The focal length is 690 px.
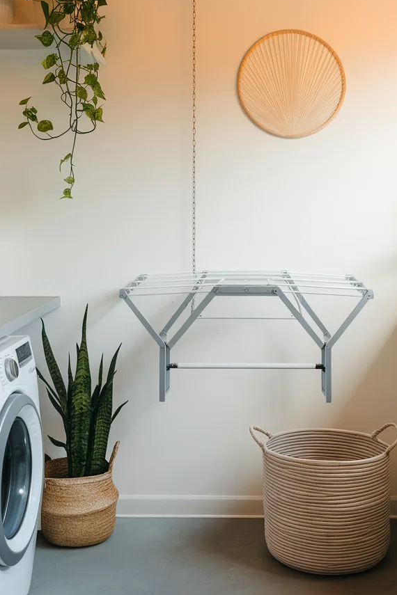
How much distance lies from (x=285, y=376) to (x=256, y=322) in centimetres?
24

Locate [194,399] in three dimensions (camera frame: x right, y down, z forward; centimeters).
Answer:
(-1, 40, 278)

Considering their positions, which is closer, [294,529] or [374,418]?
[294,529]

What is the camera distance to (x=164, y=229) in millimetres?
2716

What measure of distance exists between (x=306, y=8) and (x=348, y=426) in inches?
65.3

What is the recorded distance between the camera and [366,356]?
273 cm

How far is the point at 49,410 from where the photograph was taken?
2.81 m

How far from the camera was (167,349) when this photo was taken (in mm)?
2434

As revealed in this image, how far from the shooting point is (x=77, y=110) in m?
2.66

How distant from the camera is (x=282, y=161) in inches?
105

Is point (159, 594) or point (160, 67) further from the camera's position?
point (160, 67)

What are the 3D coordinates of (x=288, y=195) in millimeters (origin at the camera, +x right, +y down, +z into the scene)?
(355, -403, 2689)

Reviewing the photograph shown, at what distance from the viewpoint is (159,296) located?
9.03 feet

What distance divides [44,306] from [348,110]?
1.38 metres

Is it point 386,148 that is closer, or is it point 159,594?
point 159,594

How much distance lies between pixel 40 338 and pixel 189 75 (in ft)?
3.96

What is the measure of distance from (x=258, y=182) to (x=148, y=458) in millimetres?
1181

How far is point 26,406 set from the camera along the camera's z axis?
6.83 ft

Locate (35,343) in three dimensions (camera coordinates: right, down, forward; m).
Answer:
(-0.66, 0.18, 2.83)

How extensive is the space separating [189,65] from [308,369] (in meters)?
1.26

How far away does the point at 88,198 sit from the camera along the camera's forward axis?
2.72 m
